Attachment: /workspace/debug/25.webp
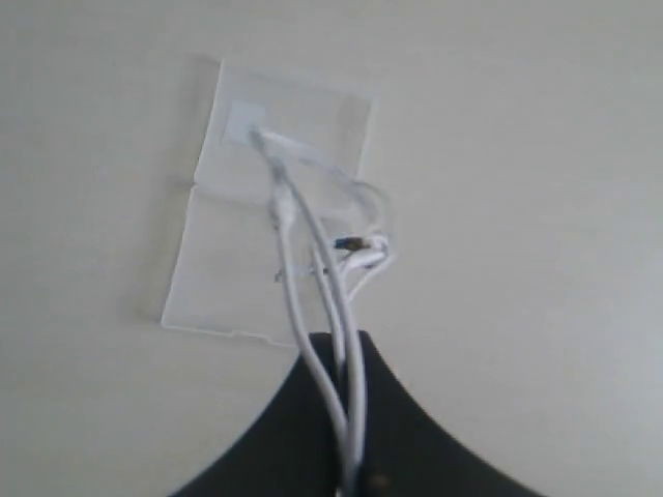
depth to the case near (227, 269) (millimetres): 342
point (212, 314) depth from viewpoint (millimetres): 337
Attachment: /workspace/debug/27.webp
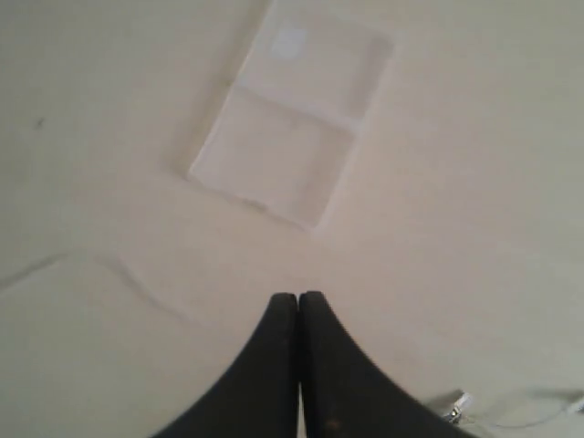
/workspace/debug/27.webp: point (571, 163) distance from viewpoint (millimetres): 347
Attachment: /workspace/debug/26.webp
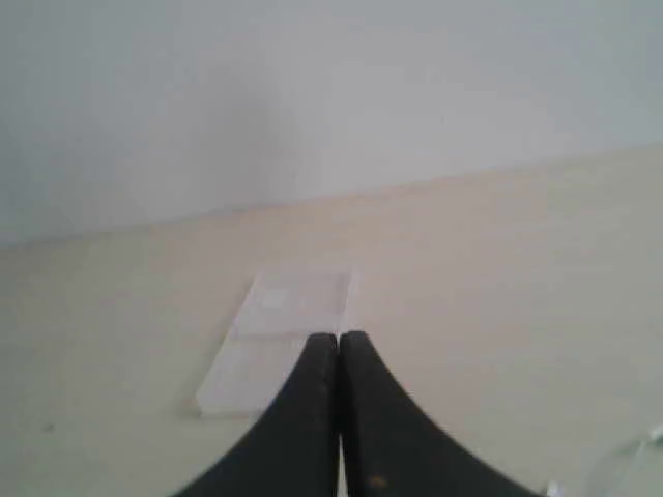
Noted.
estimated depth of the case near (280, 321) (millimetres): 488
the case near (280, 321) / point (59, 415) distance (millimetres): 200
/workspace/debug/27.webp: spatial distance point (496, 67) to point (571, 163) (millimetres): 94
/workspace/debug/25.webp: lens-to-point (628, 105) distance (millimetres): 384
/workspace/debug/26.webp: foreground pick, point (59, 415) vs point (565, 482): point (565, 482)
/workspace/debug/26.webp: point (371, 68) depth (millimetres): 624
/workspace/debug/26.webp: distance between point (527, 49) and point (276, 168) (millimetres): 344
